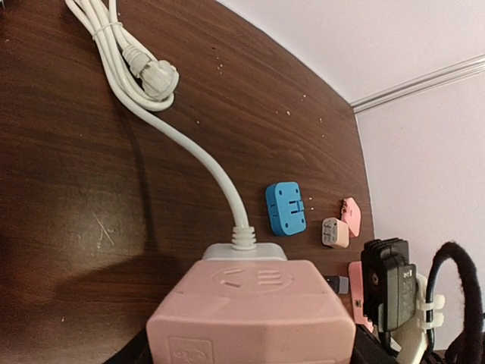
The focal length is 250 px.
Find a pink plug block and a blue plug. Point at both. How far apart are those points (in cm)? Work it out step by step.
Pink plug block: pixel (231, 312), depth ≈ 6.7 cm
Blue plug: pixel (283, 196), depth ≈ 30.7 cm
Difference across the image ≈ 5.4 cm
Depth difference = 30.7 - 6.7 = 24.0 cm
Distance = √(difference across the image² + depth difference²) = √(5.4² + 24.0²) = 24.6 cm
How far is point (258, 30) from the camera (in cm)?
39.2
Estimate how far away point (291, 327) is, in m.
0.06
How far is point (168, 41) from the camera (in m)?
0.25
